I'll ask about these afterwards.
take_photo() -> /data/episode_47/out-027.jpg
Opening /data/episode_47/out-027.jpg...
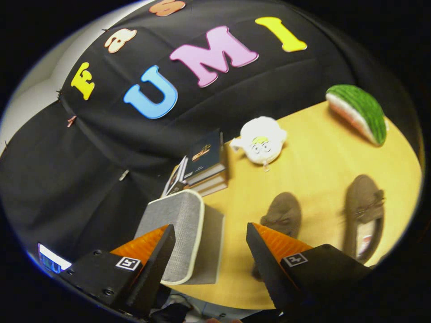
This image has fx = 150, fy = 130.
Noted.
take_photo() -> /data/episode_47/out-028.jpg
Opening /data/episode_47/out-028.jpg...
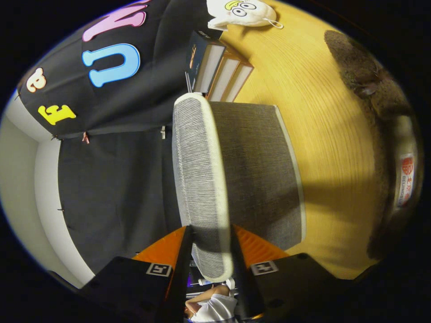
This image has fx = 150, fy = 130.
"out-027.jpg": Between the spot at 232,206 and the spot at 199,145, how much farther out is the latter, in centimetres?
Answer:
22.2 cm
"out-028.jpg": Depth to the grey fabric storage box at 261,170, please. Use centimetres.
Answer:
18.8 cm
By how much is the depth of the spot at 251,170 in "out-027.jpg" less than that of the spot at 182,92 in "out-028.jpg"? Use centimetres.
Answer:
28.6 cm
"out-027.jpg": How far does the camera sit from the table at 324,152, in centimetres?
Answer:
36.5 cm
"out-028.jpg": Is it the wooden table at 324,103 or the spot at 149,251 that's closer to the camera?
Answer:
The spot at 149,251
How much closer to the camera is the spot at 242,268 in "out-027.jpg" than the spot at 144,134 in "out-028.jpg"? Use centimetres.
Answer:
84.7 cm
